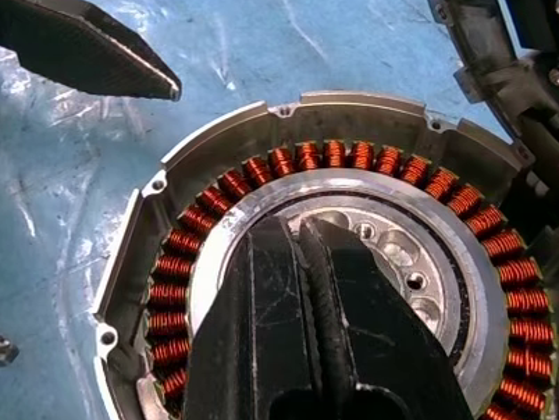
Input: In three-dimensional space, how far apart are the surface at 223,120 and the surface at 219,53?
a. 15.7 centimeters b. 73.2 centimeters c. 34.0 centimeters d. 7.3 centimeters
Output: d
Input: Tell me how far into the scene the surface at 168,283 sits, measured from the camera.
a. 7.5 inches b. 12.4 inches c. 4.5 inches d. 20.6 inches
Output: c
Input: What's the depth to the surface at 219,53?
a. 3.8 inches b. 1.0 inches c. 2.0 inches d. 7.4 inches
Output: d
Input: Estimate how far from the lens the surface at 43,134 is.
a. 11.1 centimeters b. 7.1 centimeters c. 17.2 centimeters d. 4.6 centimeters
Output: c
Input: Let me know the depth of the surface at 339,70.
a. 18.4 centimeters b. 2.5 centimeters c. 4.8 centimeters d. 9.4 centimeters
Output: a
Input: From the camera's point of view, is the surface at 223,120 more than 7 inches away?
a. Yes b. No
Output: b
